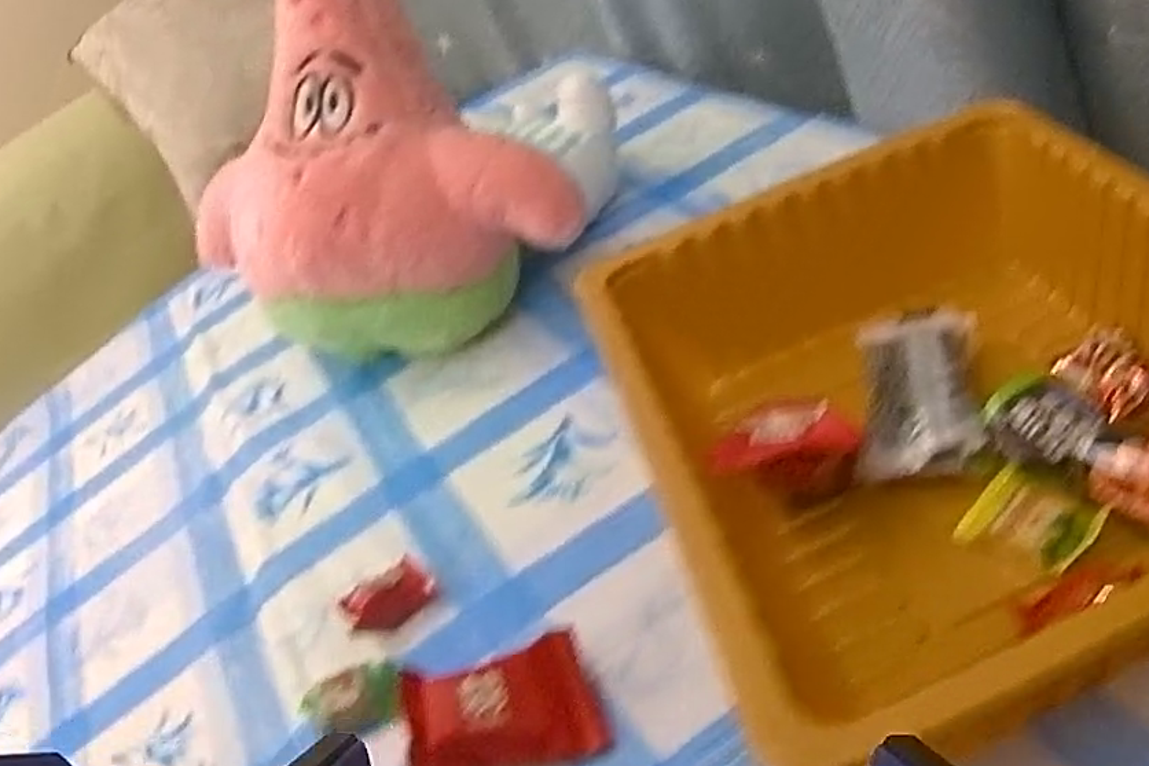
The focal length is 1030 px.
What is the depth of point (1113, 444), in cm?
30.1
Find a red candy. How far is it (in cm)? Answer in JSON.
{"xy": [520, 711], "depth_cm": 32.8}
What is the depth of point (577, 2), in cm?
86.7
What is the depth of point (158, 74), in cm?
130.9
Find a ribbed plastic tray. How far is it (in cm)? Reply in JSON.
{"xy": [855, 625], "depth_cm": 32.5}
